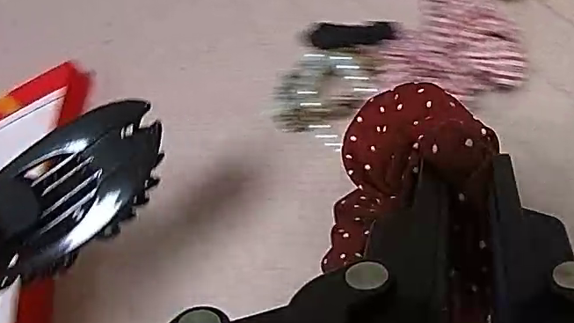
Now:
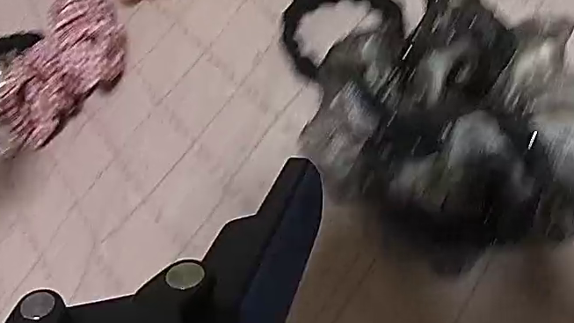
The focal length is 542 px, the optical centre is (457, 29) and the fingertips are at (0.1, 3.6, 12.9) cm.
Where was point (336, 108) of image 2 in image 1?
out of view
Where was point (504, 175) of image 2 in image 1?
out of view
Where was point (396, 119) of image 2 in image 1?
out of view
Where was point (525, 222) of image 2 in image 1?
out of view
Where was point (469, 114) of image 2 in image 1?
out of view
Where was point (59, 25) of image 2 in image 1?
[445, 18]
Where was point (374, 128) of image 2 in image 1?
out of view
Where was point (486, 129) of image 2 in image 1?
out of view
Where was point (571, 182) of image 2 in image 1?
out of view
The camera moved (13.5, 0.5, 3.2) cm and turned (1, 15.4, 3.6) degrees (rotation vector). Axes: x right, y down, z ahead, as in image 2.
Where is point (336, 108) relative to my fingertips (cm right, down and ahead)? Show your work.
In image 1: out of view, so can't triangulate
Depth by eye ≈ 17.8 cm
Right of the camera = (x − centre x) × depth ÷ focal length = (336 − 457) × 17.8 ÷ 542 = -4.0 cm
Down from the camera = (y − centre y) × depth ÷ focal length = (108 − 29) × 17.8 ÷ 542 = 2.6 cm
From the fingertips = (right, down, depth) − fingertips = (-4.0, 2.6, 17.8) − (0.1, 3.6, 12.9) = (-4.1, -1.0, 4.9) cm
Between the fingers? no
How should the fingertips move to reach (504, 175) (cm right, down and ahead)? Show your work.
In image 1: out of view, so can't triangulate
Depth by eye ≈ 13.8 cm
Right of the camera = (x − centre x) × depth ÷ focal length = (504 − 457) × 13.8 ÷ 542 = 1.2 cm
Down from the camera = (y − centre y) × depth ÷ focal length = (175 − 29) × 13.8 ÷ 542 = 3.7 cm
From the fingertips = (right, down, depth) − fingertips = (1.2, 3.7, 13.8) − (0.1, 3.6, 12.9) = (1.1, 0.1, 0.9) cm
Between the fingers? maybe
